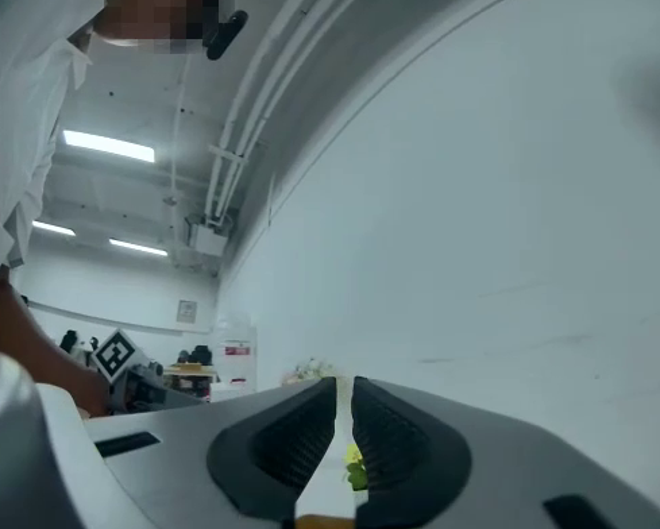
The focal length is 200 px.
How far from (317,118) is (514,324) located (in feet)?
6.071

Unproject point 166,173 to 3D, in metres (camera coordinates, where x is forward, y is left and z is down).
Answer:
(2.576, 2.476, -1.403)

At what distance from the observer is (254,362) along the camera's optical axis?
1.329m

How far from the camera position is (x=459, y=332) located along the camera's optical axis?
13.43 inches

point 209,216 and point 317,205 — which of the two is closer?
point 317,205

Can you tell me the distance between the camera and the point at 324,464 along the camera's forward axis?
0.430m

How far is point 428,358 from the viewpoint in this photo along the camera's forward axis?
1.247 ft

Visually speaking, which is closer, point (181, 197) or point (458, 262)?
point (458, 262)

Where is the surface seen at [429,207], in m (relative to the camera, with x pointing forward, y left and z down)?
(0.468, -0.246, -0.146)

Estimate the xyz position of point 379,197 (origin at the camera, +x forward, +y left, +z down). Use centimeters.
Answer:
(63.0, -15.7, -21.6)

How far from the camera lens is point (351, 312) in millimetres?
620

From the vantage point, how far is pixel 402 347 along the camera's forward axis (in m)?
0.440

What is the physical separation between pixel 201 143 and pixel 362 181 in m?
2.858

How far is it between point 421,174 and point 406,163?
8.2cm

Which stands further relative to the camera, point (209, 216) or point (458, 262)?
point (209, 216)

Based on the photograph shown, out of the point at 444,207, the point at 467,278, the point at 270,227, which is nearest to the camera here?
the point at 467,278

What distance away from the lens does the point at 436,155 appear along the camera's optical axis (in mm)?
477

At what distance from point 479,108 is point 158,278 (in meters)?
6.051

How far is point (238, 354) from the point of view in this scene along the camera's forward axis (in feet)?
4.246

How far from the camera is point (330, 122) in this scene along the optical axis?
1240 millimetres

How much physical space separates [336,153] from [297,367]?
97.9cm

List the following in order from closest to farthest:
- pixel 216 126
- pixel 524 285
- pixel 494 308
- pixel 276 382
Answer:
pixel 524 285
pixel 494 308
pixel 276 382
pixel 216 126

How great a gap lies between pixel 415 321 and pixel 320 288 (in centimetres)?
44.1
